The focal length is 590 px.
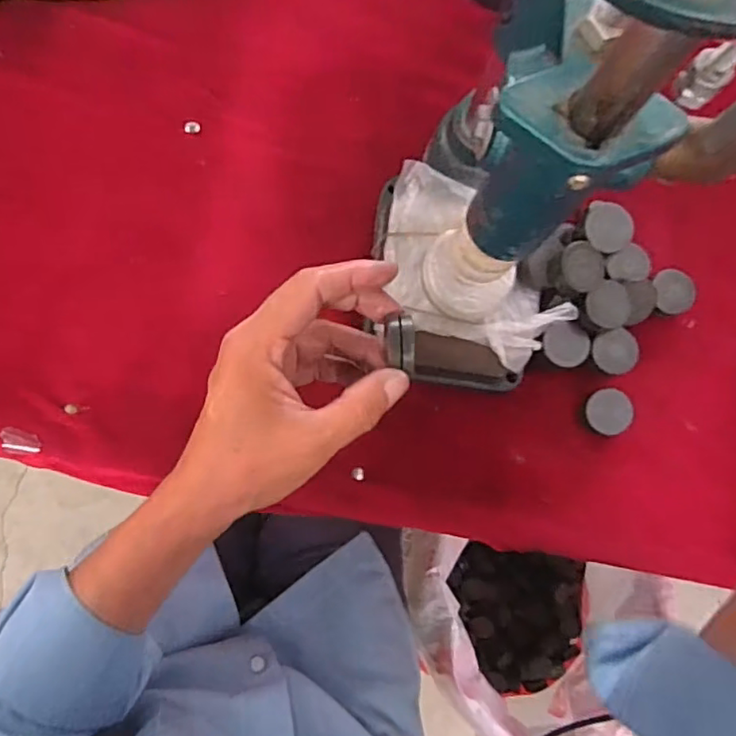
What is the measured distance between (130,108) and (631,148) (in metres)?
0.356

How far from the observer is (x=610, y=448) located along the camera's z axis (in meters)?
0.434

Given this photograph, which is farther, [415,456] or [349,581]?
[349,581]

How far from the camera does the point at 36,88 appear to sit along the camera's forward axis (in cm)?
44.1

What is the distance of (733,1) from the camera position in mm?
185

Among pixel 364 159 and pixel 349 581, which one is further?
pixel 349 581

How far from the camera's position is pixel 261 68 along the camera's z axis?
0.457 meters

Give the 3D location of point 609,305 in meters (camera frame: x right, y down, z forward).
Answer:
(0.161, -0.038, 0.429)

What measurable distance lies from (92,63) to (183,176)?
4.21 inches

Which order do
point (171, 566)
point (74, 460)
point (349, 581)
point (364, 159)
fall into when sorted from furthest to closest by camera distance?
1. point (349, 581)
2. point (364, 159)
3. point (74, 460)
4. point (171, 566)

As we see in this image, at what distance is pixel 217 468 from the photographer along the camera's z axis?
0.275 meters

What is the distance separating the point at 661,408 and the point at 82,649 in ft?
1.311

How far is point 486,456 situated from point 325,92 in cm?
29.0

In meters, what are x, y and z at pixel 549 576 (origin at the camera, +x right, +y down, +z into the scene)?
(0.258, 0.307, 0.855)

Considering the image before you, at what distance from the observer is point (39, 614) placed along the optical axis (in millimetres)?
280

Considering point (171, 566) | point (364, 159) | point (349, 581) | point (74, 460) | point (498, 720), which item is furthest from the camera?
point (498, 720)

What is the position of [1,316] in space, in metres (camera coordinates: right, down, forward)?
(-0.261, -0.035, 0.401)

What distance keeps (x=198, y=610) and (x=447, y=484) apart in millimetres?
229

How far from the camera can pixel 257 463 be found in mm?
274

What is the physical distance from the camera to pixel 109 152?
0.440 meters

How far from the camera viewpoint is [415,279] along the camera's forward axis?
41.2cm

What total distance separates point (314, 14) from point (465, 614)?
70.4 centimetres

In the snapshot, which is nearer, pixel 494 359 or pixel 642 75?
pixel 642 75
